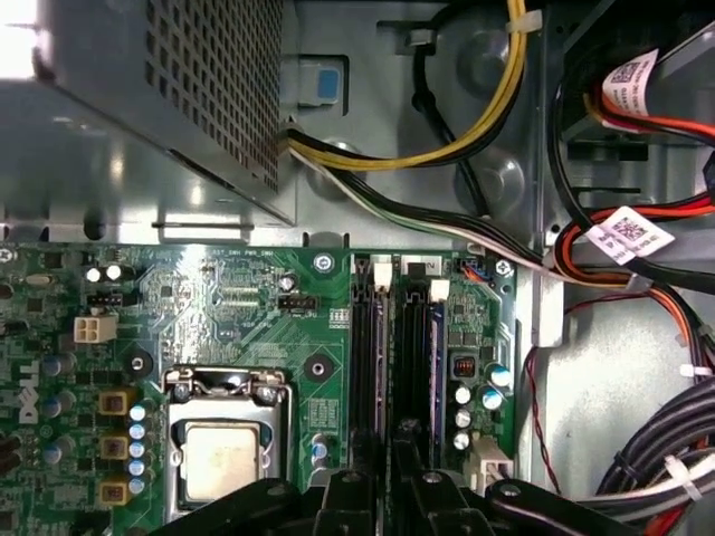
[request] how far is it the processor socket at pixel <223, 447> to the motherboard at pixel <223, 300>
Use mm. Digits only.
[reply] 59
[request] What's the depth to the processor socket at pixel <223, 447> in mm? Digits only.
[reply] 177
[request] Depth estimate for the motherboard at pixel <223, 300>, please. Use mm. Digits only.
[reply] 183
[request] How far is point <553, 118> from me, looking through this camera in mm? Digits only.
[reply] 125
[request] Work out which of point <163, 273> and point <225, 70> is closer to the camera.
[reply] point <225, 70>
[request] From the camera's viewpoint, is point <565, 424> closer in than point <412, 482>? (Y/N)
[reply] N.
[request] Range to point <348, 275> in mm? Digits only.
[reply] 182
